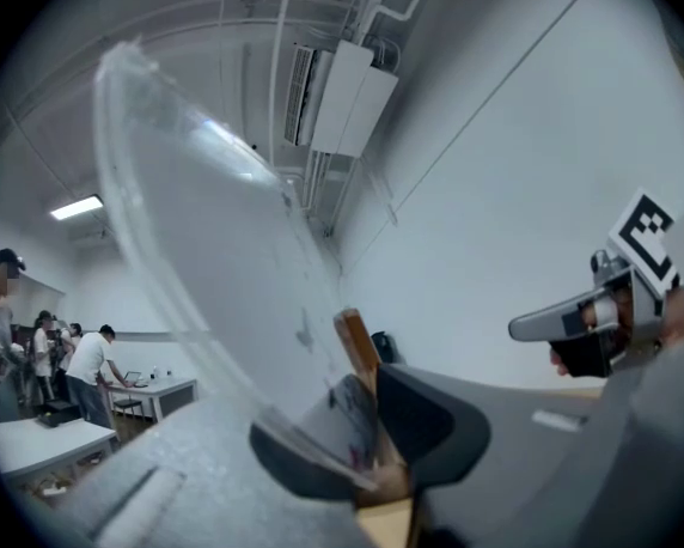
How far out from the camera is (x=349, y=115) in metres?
1.186

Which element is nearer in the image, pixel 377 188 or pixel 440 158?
pixel 440 158

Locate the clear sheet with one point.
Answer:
(208, 249)

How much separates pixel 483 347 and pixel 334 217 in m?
2.540

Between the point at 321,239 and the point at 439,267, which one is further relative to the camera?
the point at 321,239

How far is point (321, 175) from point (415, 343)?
2.095 metres

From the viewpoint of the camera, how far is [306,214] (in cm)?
268.0

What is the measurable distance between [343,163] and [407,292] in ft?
5.606

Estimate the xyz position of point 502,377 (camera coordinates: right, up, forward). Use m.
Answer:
(0.777, -0.511, 0.611)

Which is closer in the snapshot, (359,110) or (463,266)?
(463,266)

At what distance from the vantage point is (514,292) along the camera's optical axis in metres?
0.598

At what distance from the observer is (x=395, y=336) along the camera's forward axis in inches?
61.59

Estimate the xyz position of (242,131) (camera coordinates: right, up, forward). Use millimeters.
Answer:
(-1070, 1491, 1489)

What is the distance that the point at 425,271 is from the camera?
117.7cm

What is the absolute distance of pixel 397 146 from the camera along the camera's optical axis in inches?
52.65

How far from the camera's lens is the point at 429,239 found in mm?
1114

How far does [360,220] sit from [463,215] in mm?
1413

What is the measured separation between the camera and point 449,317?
97.9cm
